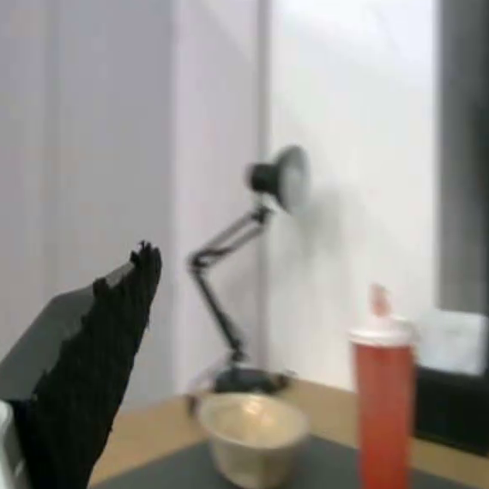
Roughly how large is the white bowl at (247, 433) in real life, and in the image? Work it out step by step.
Actual size: about 14.5 cm
Opposite edges: (227, 478), (265, 396)
Size in the image = sqrt((265 - 227)^2 + (478 - 396)^2) = 90 px
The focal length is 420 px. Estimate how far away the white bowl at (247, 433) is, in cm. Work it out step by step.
Distance from the camera = focal length * actual size / size in the image = 420 * 14.5 / 90 = 67.7 cm
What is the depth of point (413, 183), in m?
0.947
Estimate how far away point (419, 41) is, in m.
0.932
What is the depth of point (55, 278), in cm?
116.5
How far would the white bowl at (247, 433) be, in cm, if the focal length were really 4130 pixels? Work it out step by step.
Distance from the camera = focal length * actual size / size in the image = 4130 * 14.5 / 90 = 665.4 cm
